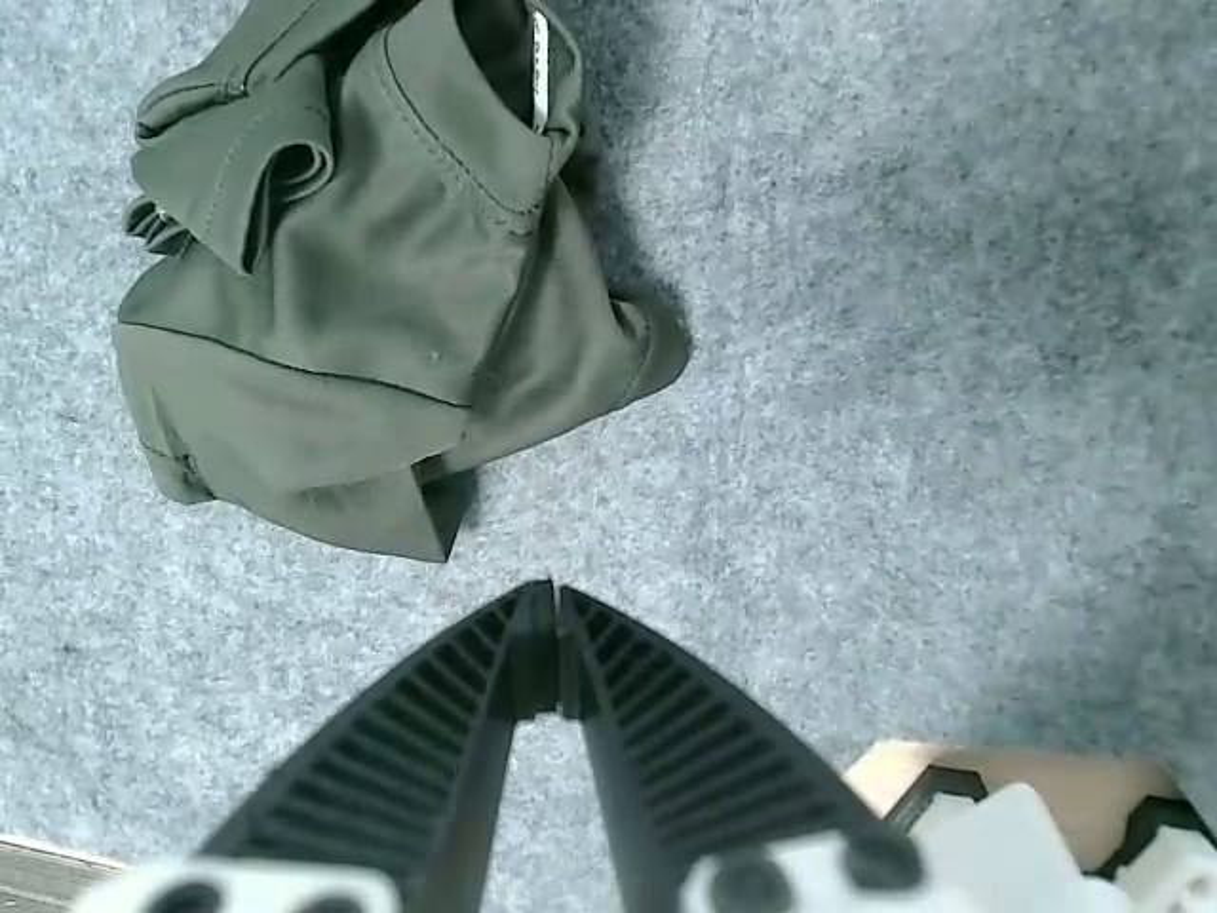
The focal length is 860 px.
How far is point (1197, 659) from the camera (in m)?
0.22
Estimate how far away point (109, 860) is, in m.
0.31
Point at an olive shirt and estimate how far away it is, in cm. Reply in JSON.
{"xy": [364, 307], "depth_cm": 20.7}
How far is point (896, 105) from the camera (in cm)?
21.9
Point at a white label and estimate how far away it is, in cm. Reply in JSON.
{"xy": [542, 65], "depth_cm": 19.9}
